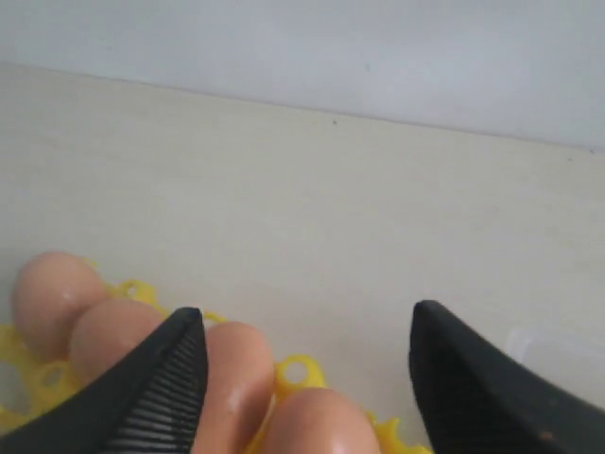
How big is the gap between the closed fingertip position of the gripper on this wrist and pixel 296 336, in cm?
14.1

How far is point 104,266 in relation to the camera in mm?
308

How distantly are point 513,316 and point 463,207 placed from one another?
0.079 meters

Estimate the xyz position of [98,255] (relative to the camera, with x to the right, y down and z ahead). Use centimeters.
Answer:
(-13.6, 3.2, 31.5)

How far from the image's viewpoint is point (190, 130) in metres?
0.396

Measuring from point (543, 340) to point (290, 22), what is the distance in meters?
0.263

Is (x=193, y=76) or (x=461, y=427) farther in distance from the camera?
(x=193, y=76)

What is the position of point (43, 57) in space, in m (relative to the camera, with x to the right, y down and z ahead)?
(-0.266, -0.155, 0.485)

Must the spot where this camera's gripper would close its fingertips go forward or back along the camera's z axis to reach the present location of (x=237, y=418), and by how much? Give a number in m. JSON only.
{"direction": "forward", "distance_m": 0.049}

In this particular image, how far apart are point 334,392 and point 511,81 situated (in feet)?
0.794

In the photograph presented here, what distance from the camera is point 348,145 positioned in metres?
0.357

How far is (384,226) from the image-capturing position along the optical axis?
30.0 cm

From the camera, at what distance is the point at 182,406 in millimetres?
99

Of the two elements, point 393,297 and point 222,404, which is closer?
point 222,404

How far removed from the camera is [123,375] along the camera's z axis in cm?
8.4

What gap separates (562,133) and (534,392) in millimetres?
297

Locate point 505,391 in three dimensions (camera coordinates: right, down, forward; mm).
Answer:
(33, 30, 76)

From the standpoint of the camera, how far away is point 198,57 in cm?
40.1

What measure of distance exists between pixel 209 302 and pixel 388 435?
5.27 inches

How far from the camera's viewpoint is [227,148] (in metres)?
0.373

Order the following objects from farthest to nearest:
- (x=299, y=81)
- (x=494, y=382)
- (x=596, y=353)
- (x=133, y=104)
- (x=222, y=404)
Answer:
(x=133, y=104) → (x=299, y=81) → (x=596, y=353) → (x=222, y=404) → (x=494, y=382)

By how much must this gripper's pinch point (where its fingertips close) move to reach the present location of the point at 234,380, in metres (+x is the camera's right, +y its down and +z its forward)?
(-0.026, 0.031, 0.054)

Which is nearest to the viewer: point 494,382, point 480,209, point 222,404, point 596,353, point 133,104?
point 494,382

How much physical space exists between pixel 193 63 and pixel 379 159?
18.9 centimetres

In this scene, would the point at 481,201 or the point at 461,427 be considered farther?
the point at 481,201

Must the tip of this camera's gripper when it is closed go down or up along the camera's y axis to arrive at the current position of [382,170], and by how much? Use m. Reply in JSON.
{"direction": "up", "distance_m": 0.060}

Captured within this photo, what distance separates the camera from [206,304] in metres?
0.278
